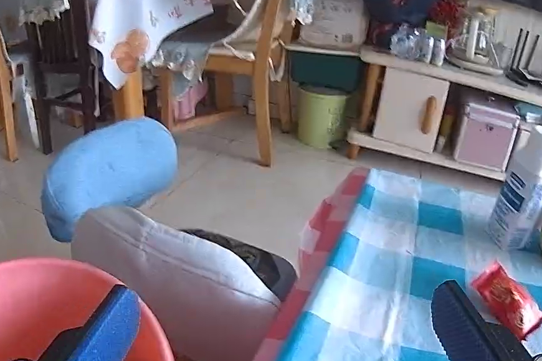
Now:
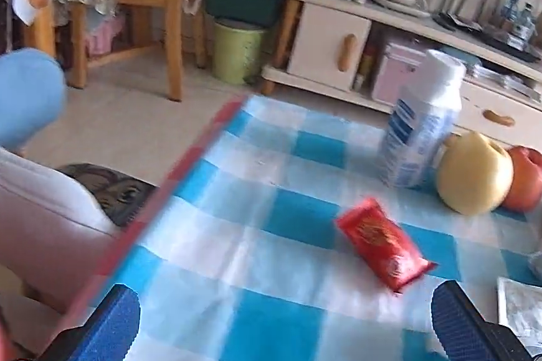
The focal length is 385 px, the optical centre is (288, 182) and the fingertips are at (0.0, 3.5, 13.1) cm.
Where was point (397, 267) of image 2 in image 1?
[522, 319]
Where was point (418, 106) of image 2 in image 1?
[528, 177]
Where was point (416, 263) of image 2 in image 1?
[535, 315]
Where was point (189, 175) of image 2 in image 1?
[337, 246]
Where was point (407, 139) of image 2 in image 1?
[519, 207]
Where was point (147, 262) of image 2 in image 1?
[317, 327]
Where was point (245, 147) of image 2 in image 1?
[378, 219]
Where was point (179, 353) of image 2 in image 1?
out of view
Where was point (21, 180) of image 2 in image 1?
[174, 249]
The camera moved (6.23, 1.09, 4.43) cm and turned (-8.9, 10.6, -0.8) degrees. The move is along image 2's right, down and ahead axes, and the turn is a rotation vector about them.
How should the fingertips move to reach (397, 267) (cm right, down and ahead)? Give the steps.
Same point in image 1: (522, 319)
Lens distortion: too large to triangulate
Depth by eye ≈ 26.4 cm
Right of the camera ≈ 7.9 cm
Down from the camera ≈ 6.1 cm
From the fingertips = (right, down, depth) − fingertips = (7.9, 6.1, 26.4) − (0.0, 3.5, 13.1) = (7.9, 2.6, 13.3) cm
Between the fingers? no
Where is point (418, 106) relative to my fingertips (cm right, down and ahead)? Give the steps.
Same point in image 1: (528, 177)
Lens distortion: too large to triangulate
Depth by eye ≈ 32.3 cm
Right of the camera ≈ 11.6 cm
Down from the camera ≈ -6.8 cm
From the fingertips = (right, down, depth) − fingertips = (11.6, -6.8, 32.3) − (0.0, 3.5, 13.1) = (11.6, -10.3, 19.2) cm
Between the fingers? no
